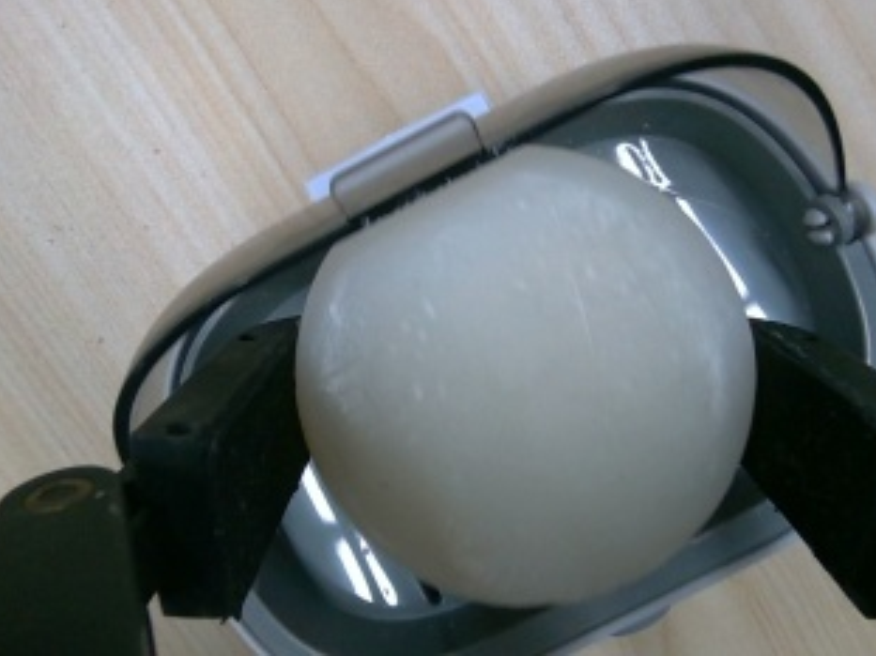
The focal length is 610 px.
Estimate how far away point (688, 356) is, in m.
0.074
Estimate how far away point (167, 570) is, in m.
0.068
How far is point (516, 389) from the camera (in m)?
0.073
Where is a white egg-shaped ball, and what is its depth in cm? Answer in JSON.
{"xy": [525, 373], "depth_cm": 7.3}
